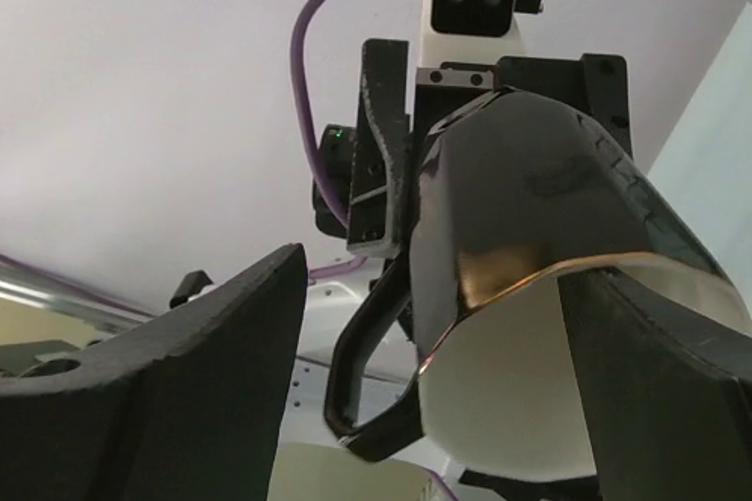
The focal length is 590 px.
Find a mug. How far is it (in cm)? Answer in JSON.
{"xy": [529, 196], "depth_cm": 15.1}
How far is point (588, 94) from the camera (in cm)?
27.9
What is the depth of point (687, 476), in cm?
7.4
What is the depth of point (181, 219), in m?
0.780
